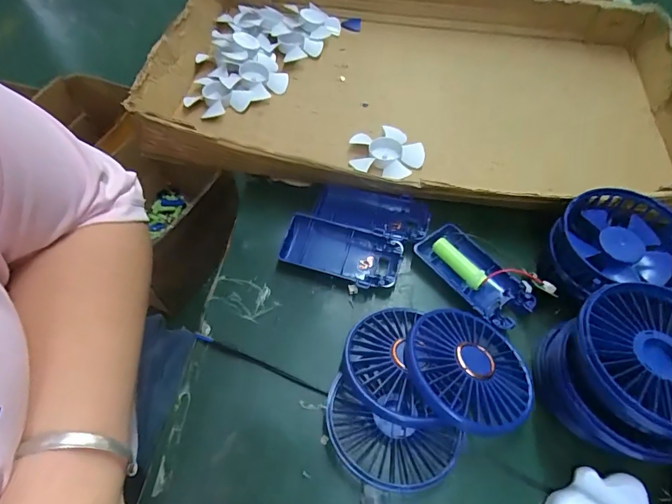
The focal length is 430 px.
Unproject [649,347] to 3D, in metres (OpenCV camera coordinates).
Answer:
(0.172, 0.052, 0.232)

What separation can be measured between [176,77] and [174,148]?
0.115m

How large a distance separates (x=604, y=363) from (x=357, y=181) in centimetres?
22.1

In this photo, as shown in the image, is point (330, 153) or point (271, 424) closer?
point (271, 424)

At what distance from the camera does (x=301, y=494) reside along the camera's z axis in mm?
257

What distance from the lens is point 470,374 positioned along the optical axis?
26.6 cm

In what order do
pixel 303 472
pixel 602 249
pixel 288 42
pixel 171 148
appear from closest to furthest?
pixel 303 472, pixel 602 249, pixel 171 148, pixel 288 42

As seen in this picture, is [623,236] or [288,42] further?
[288,42]

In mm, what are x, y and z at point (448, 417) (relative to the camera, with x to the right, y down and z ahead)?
(66, 97, 251)

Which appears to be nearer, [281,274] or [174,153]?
[281,274]

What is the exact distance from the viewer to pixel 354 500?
25.5 centimetres

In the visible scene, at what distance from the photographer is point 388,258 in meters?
0.343

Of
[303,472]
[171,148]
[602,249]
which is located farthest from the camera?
[171,148]

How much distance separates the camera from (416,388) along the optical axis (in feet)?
0.857

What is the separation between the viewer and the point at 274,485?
258 mm

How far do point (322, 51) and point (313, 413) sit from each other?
0.412 m

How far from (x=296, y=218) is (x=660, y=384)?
259 millimetres

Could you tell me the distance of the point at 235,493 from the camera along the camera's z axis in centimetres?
25.3

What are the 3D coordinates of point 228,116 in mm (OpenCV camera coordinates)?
(-111, -139, 441)

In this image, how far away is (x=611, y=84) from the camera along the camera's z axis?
1.699 feet

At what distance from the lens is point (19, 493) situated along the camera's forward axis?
0.668 feet

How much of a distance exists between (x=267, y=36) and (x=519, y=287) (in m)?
0.392

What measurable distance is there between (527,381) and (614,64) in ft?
1.450
